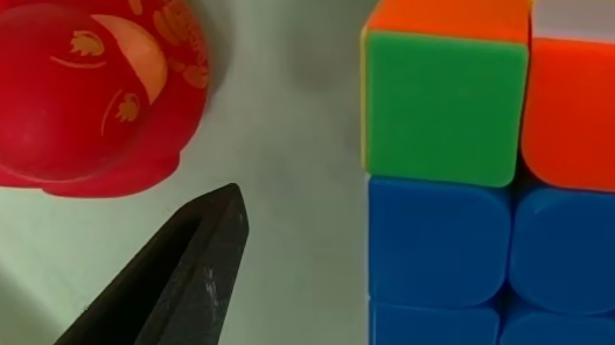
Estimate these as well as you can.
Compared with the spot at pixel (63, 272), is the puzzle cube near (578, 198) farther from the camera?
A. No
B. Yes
A
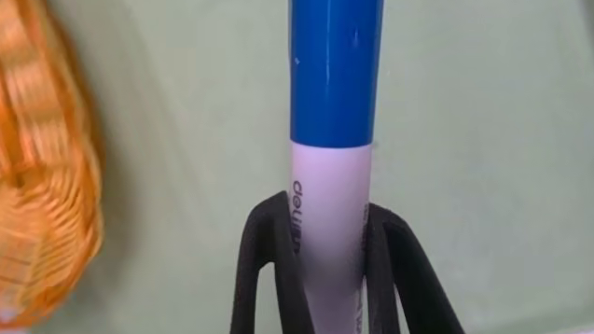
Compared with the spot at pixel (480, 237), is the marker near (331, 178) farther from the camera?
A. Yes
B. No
B
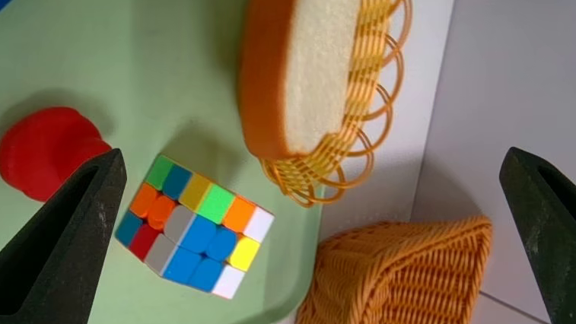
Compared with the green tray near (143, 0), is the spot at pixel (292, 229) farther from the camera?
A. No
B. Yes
B
